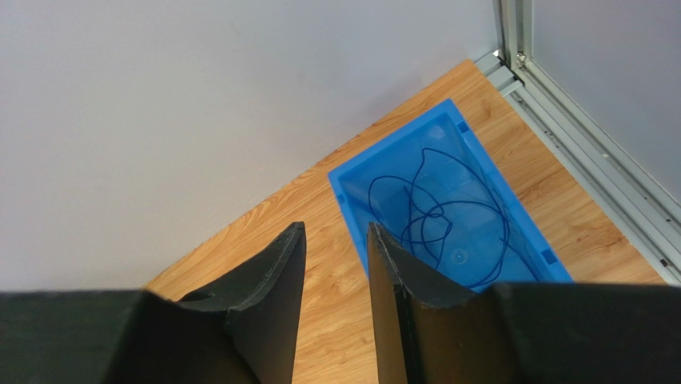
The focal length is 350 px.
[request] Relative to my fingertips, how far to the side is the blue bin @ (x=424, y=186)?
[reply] The lateral move that lines the hand up with the blue bin @ (x=424, y=186) is 4.5 in right.
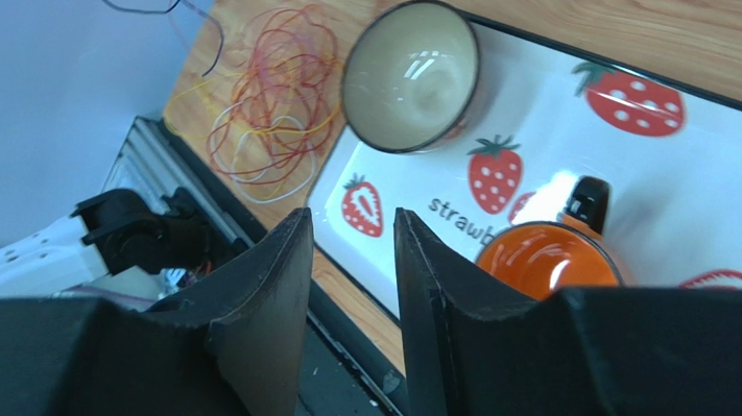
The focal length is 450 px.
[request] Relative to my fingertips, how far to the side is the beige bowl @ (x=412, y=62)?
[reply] The lateral move that lines the hand up with the beige bowl @ (x=412, y=62) is 2.1 in right.
